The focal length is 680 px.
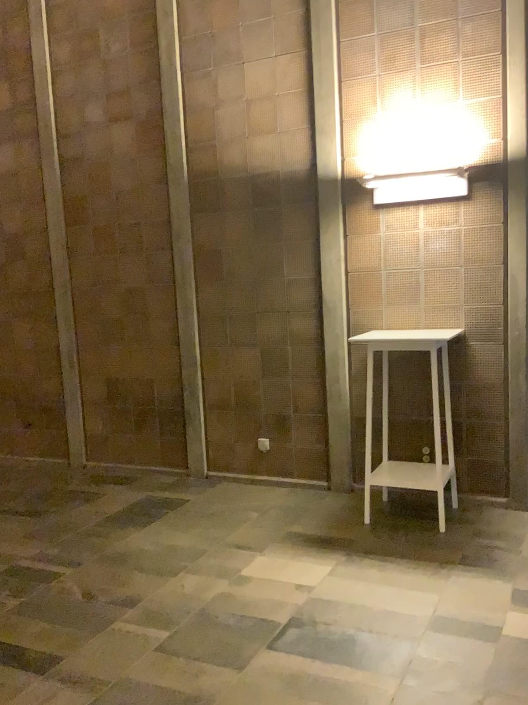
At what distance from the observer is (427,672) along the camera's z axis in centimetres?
265

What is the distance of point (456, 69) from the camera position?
14.1ft

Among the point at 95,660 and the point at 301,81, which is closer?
the point at 95,660

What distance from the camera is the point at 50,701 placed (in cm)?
259

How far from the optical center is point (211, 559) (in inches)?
151

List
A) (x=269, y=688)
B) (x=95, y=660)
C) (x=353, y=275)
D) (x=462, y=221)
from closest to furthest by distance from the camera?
(x=269, y=688) < (x=95, y=660) < (x=462, y=221) < (x=353, y=275)

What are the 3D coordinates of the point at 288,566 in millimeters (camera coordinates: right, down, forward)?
(134, 1160, 3701)

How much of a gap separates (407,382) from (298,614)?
1.91m

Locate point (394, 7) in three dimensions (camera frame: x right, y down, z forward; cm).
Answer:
(84, -221, 441)

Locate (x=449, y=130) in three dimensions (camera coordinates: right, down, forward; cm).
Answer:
(118, -141, 435)

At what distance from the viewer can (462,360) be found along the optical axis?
449cm

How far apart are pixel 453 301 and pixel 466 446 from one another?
972mm

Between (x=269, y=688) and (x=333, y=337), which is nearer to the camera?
(x=269, y=688)

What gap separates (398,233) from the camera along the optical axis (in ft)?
15.0

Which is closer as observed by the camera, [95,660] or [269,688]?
[269,688]

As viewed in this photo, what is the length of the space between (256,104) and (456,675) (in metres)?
3.88

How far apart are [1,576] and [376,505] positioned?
7.75 ft

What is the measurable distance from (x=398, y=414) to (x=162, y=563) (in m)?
1.84

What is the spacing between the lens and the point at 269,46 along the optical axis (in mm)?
4814

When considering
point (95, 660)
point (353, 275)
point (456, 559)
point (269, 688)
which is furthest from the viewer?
point (353, 275)

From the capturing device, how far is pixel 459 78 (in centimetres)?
429

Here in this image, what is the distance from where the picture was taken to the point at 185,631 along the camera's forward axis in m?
3.06

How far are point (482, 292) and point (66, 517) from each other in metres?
3.13
